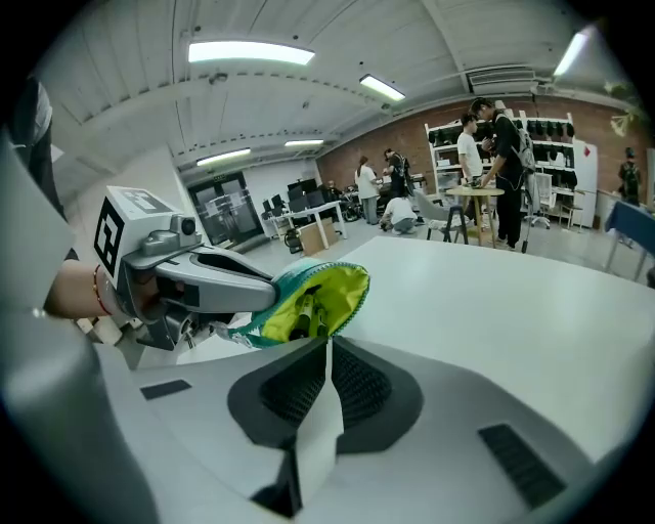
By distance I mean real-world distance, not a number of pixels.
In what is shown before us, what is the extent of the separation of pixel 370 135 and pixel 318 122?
1615 millimetres

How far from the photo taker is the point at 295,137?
11.996 feet

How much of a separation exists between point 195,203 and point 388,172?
5650 millimetres

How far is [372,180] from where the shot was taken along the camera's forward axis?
3021 mm

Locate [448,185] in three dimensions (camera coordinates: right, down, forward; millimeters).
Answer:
(2562, -1626, 2615)

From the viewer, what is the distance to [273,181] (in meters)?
5.105

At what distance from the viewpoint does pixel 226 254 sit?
0.499ft

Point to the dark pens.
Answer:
[304, 304]

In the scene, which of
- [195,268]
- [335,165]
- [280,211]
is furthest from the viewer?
[335,165]

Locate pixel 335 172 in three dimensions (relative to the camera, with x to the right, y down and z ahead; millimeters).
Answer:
(257, -3414, 5421)

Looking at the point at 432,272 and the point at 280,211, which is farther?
the point at 280,211

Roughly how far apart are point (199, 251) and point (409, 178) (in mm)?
3842

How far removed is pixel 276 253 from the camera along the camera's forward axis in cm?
359.1

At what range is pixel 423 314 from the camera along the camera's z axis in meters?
0.183

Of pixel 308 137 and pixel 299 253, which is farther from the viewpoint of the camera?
pixel 308 137

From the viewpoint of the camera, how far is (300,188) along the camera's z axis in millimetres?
2738

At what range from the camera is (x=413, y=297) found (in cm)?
21.6

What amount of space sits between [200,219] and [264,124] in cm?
355.7
